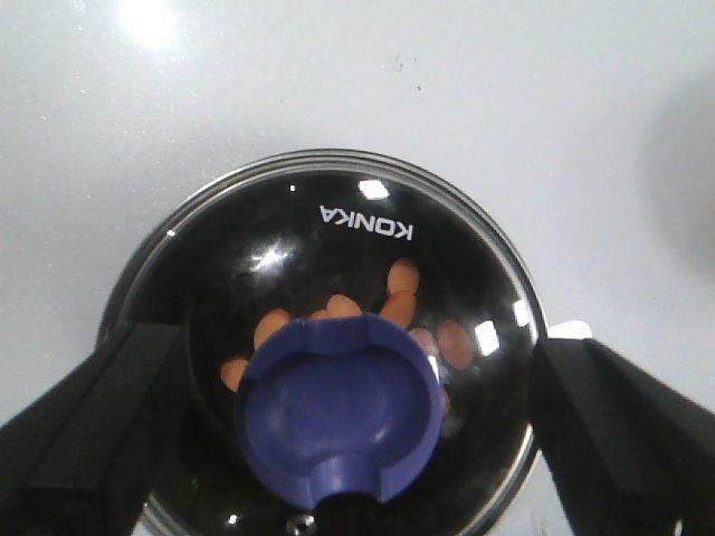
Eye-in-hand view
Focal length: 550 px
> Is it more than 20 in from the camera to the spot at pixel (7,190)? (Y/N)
N
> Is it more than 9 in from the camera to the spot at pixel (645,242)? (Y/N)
Y
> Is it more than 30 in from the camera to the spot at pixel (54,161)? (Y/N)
N
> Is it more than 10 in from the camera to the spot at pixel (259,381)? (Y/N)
N
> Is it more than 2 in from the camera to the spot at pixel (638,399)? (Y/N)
Y
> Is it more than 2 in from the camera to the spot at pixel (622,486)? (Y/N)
Y
